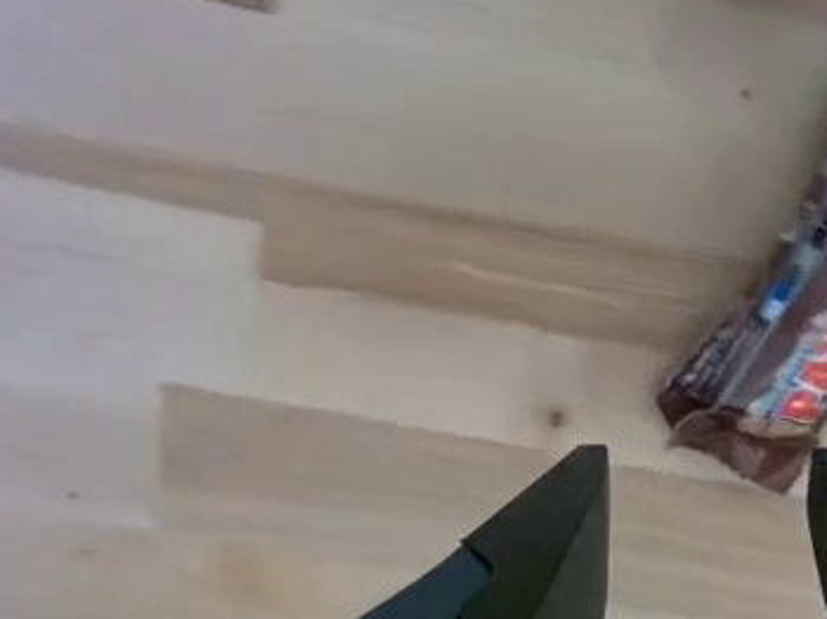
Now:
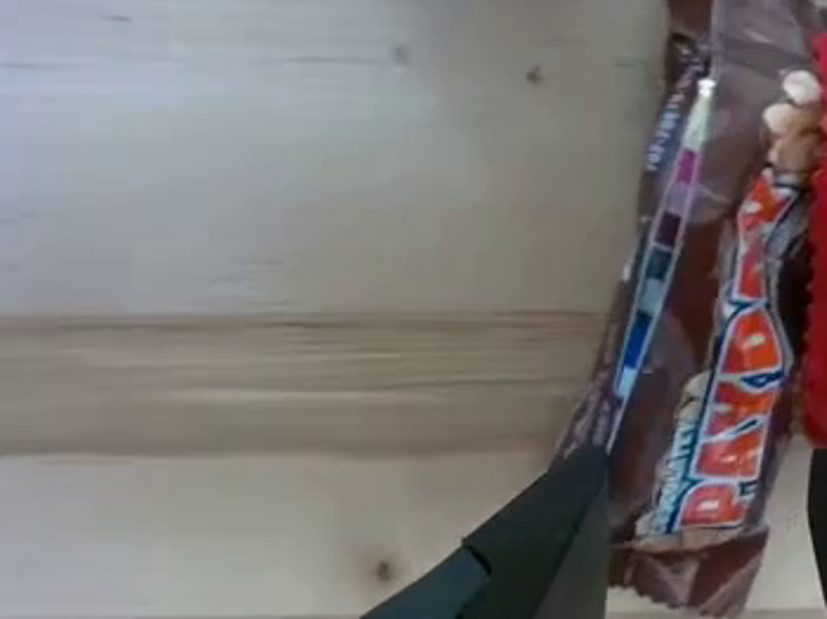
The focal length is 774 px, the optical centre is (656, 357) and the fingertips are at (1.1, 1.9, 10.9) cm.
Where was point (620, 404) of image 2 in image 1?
[767, 323]
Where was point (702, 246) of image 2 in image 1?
out of view
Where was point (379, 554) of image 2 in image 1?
[553, 406]
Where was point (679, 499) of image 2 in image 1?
[781, 395]
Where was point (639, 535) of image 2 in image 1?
[747, 413]
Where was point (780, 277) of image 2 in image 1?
out of view
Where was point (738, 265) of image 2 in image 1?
out of view
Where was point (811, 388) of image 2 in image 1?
out of view
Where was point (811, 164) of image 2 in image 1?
out of view
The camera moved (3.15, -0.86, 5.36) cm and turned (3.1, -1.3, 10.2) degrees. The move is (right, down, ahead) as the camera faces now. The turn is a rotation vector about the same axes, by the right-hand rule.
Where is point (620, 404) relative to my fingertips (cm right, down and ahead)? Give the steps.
In image 1: (767, 323)
Lens distortion: small
Without the rotation = (767, 323) rotated by (-3.1, 1.3, -10.2) degrees = (781, 344)
Parallax in x = 781 − 620 = 161 px
Pixels from centre = 781 − 656 = 125 px
Depth = (focal length × move right − pixels from centre × move ahead) / parallax = (774 × 3.15 − 125 × 5.36) / 161 = (2438.1 − 670) / 161 = 1768.1 / 161 = 11.0 cm
Right of the camera = (x − centre x) × depth / focal length = (620 − 656) × 11.0 / 774 = -0.5 cm
Down from the camera = (y − centre y) × depth / focal length = (404 − 357) × 11.0 / 774 = 0.7 cm
From the fingertips = (right, down, depth) − fingertips = (-0.5, 0.7, 11.0) − (1.1, 1.9, 10.9) = (-1.6, -1.2, 0.1) cm
Between the fingers? maybe
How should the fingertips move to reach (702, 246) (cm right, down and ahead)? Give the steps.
In image 1: out of view, so can't triangulate
Depth ≈ 10.1 cm
Right of the camera = (x − centre x) × depth / focal length = (702 − 656) × 10.1 / 774 = 0.6 cm
Down from the camera = (y − centre y) × depth / focal length = (246 − 357) × 10.1 / 774 = -1.4 cm
From the fingertips = (right, down, depth) − fingertips = (0.6, -1.4, 10.1) − (1.1, 1.9, 10.9) = (-0.5, -3.3, -0.8) cm
Between the fingers? no
